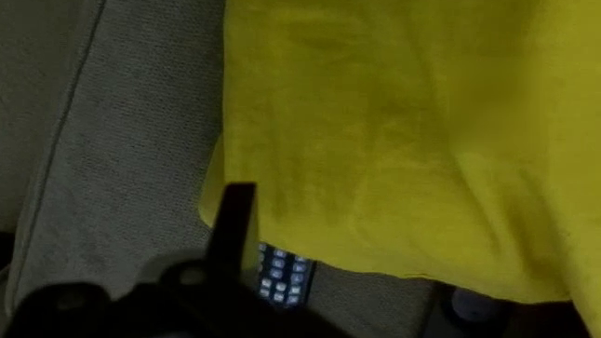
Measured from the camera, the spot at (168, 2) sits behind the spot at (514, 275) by 14 centimetres.
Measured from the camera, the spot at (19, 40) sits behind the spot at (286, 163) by 64 centimetres.
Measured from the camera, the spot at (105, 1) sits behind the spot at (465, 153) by 20 centimetres.
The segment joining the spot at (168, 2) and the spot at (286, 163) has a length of 16 centimetres.
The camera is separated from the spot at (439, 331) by 48 centimetres.
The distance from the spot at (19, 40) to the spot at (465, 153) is 87 centimetres.
